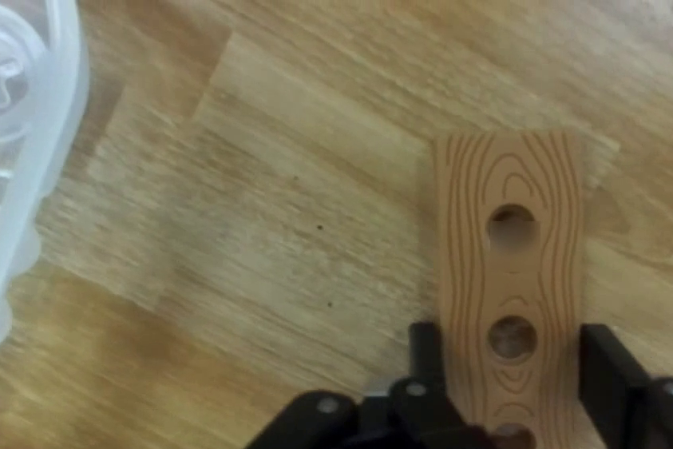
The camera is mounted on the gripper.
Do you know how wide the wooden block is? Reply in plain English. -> To fit around the wooden block, the fingers should spread 3.9 centimetres.
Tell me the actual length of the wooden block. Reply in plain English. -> Tip to tip, the wooden block measures about 7.9 centimetres.
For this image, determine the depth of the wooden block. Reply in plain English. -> The depth of the wooden block is 15.8 centimetres.
